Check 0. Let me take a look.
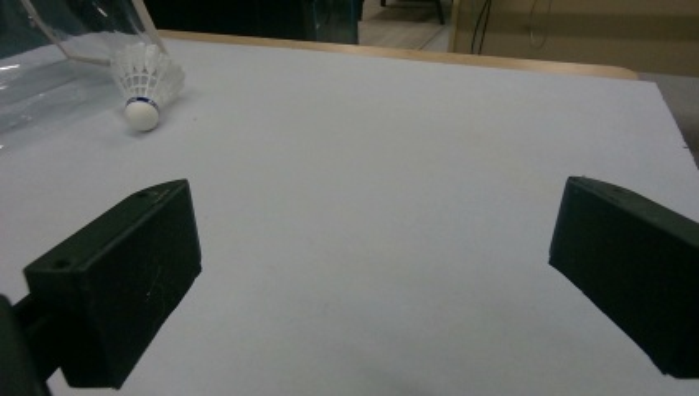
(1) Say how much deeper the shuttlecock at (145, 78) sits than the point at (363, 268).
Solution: 0.139 meters.
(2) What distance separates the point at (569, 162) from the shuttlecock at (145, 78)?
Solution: 0.355 meters.
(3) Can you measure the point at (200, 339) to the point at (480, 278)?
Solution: 0.134 meters.
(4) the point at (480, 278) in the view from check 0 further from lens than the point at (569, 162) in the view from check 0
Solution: Nope.
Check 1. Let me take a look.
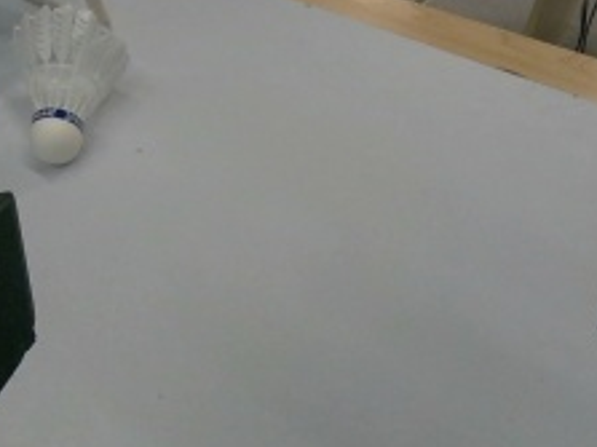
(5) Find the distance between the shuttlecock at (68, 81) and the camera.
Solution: 0.301 meters.
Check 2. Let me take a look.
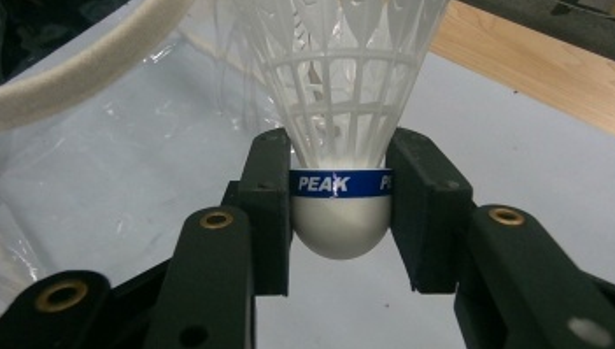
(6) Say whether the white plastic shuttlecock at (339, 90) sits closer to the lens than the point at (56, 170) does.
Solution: Yep.
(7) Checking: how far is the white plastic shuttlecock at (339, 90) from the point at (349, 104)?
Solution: 0.004 meters.
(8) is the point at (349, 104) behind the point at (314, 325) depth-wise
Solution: Nope.
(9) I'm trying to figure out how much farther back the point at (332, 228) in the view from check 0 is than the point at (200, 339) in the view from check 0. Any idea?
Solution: 0.049 meters.
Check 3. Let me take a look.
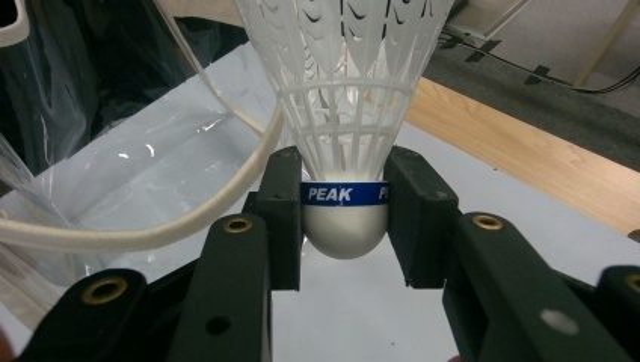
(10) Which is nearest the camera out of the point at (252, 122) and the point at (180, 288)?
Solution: The point at (180, 288).
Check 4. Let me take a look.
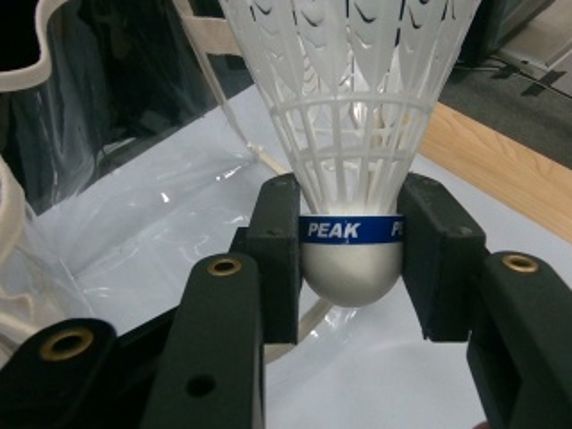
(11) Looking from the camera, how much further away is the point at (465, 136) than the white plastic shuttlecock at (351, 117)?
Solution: 0.351 meters.
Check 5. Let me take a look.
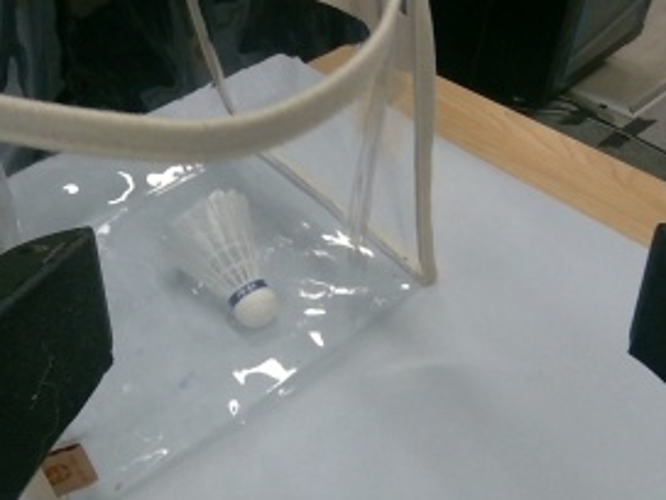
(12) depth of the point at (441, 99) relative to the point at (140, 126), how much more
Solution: 0.411 meters.
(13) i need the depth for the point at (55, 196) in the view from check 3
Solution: 0.380 meters.
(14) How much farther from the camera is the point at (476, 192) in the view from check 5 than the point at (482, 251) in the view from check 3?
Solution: 0.332 meters.
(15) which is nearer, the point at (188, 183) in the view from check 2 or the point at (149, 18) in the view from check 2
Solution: The point at (149, 18) in the view from check 2.
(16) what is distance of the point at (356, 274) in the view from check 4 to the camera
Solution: 0.088 meters.
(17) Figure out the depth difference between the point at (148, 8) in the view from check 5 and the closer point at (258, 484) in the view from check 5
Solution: 0.106 meters.
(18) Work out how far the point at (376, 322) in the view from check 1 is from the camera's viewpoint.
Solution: 0.246 meters.
